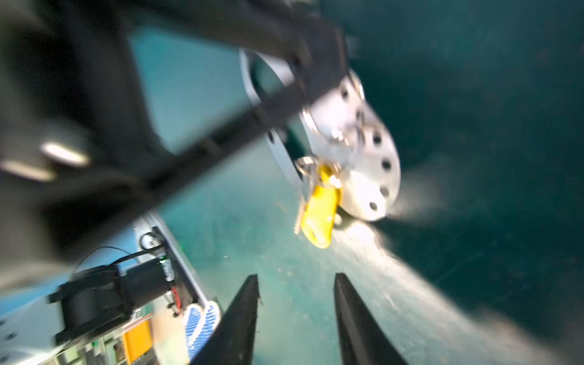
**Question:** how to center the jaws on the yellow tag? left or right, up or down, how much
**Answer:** Go 14 mm to the right and 14 mm up.

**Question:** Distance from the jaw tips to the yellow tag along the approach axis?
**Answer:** Approximately 22 mm.

